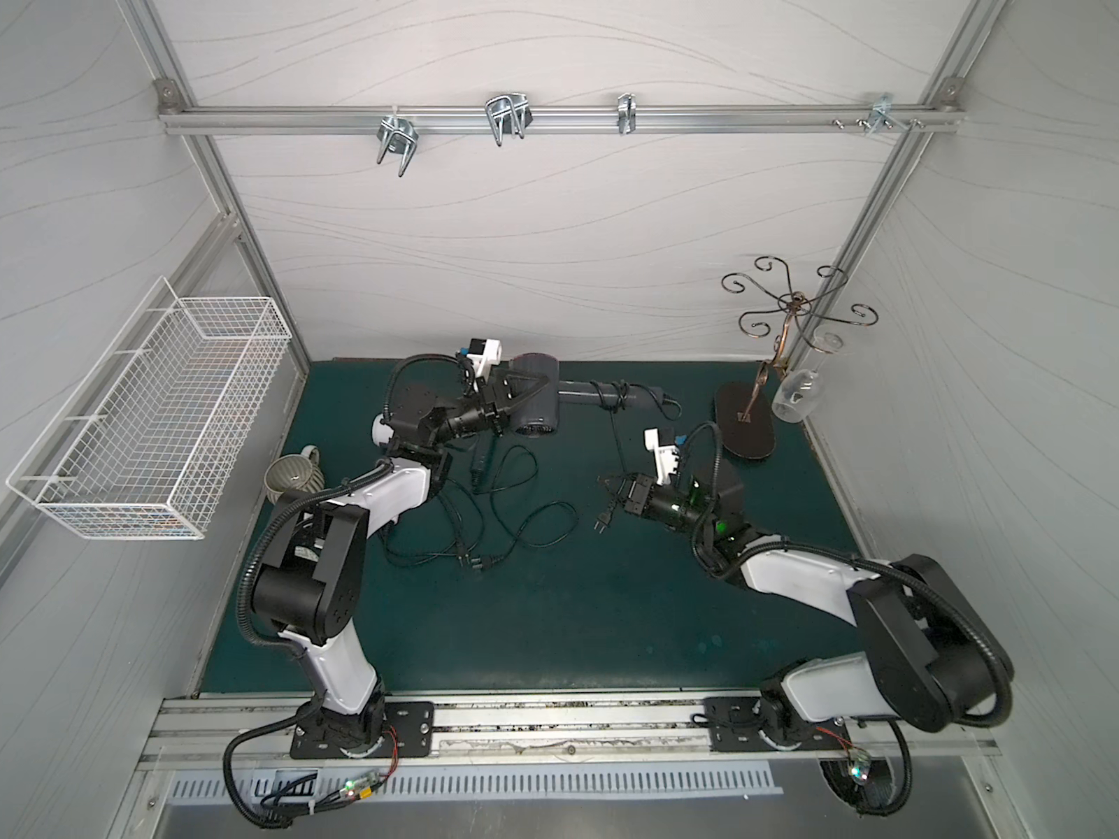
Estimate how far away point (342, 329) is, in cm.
116.5
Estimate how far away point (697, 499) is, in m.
0.697
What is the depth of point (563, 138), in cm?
88.2
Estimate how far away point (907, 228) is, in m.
0.910
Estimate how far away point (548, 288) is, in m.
1.124
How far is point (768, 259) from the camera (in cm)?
95.4
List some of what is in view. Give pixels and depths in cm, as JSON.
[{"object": "aluminium top rail", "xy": [173, 117], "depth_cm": 77.8}, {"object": "green dryer black cord", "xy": [576, 512], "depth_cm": 96.9}, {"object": "metal bolt bracket", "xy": [881, 112], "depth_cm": 78.5}, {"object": "metal glass holder stand", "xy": [790, 307], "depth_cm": 89.8}, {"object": "metal u-bolt bracket", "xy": [508, 114], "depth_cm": 78.9}, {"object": "white wire basket", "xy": [149, 444], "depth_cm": 69.7}]
